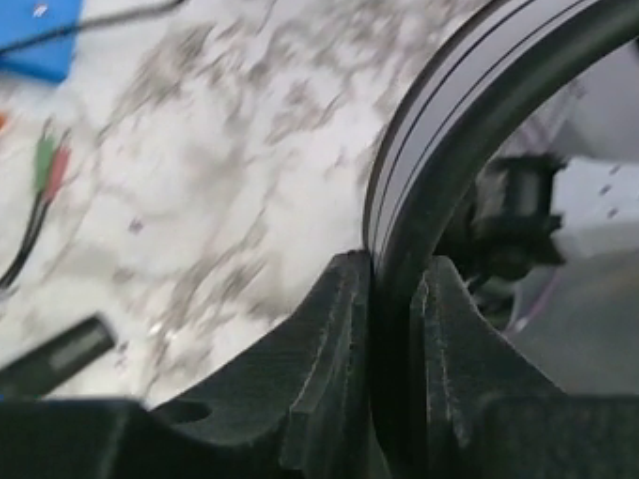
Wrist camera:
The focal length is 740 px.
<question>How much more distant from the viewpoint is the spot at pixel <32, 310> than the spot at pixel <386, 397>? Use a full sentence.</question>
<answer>The difference in camera distance, the spot at pixel <32, 310> minus the spot at pixel <386, 397>, is 35.3 centimetres.</answer>
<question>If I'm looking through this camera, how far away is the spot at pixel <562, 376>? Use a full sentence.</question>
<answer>Seen from the camera, the spot at pixel <562, 376> lies at a depth of 70.5 centimetres.</answer>
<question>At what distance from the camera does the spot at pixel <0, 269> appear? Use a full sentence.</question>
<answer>The scene depth at the spot at pixel <0, 269> is 46.7 centimetres.</answer>
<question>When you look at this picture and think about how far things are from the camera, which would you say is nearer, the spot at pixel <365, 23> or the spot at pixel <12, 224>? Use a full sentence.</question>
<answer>Comparing the spot at pixel <365, 23> and the spot at pixel <12, 224>, the smaller distance from the camera belongs to the spot at pixel <12, 224>.</answer>
